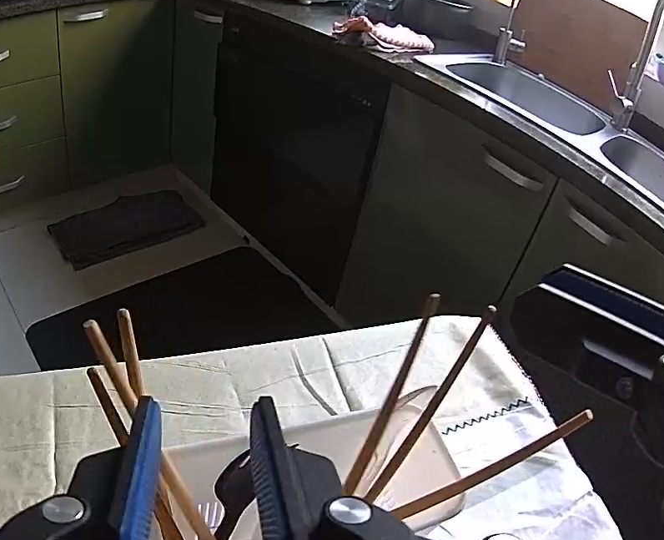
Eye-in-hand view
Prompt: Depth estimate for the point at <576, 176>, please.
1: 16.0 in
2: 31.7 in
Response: 2: 31.7 in

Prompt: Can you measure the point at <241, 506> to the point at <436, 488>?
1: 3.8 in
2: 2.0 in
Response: 1: 3.8 in

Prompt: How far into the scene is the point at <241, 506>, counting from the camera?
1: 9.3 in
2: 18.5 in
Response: 1: 9.3 in

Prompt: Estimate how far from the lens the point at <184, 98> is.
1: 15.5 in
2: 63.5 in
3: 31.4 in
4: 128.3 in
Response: 2: 63.5 in

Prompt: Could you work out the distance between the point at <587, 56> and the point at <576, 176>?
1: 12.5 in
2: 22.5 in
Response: 2: 22.5 in

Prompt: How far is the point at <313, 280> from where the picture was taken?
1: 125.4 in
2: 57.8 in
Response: 2: 57.8 in

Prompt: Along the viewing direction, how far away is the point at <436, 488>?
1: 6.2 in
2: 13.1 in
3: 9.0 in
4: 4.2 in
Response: 3: 9.0 in

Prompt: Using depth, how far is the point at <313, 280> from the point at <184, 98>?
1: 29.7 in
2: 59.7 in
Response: 1: 29.7 in

